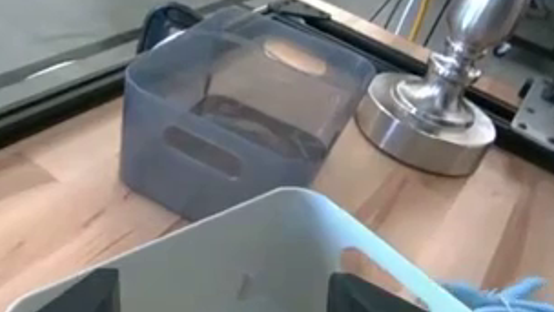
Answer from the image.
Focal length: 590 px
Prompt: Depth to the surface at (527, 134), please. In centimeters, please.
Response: 64.2 centimeters

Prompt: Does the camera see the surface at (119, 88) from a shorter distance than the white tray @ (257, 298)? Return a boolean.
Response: false

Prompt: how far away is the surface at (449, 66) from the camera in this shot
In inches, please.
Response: 22.1 inches

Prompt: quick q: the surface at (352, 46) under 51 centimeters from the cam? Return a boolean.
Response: false

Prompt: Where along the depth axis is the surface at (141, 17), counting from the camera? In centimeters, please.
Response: 267.1 centimeters

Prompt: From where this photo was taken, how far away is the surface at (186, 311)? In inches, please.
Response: 12.3 inches

